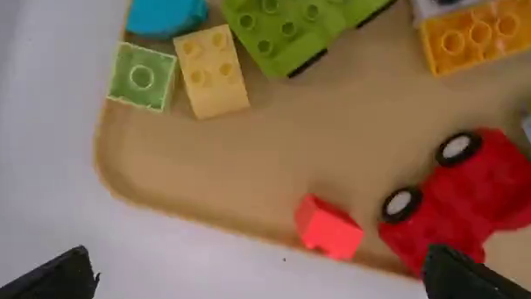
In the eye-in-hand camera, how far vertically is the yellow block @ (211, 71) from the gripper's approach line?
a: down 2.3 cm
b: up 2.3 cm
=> b
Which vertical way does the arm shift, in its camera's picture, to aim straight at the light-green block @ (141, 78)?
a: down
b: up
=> b
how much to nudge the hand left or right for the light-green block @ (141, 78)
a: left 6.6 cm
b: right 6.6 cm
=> a
